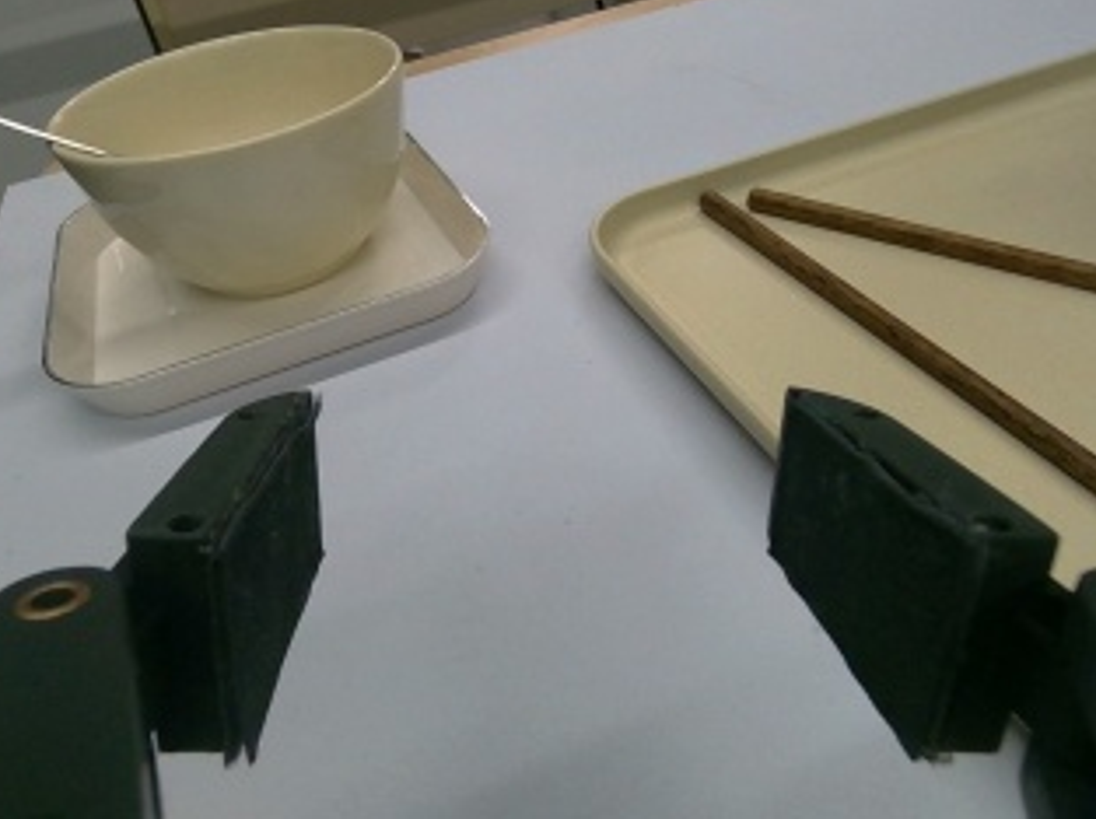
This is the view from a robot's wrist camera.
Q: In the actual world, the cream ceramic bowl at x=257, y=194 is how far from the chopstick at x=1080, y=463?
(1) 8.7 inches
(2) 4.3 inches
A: 1
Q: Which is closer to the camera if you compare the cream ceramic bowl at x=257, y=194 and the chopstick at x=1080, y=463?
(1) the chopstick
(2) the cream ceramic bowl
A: 1
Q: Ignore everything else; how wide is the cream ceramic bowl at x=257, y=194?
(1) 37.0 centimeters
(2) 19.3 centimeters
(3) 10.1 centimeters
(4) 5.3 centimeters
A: 3
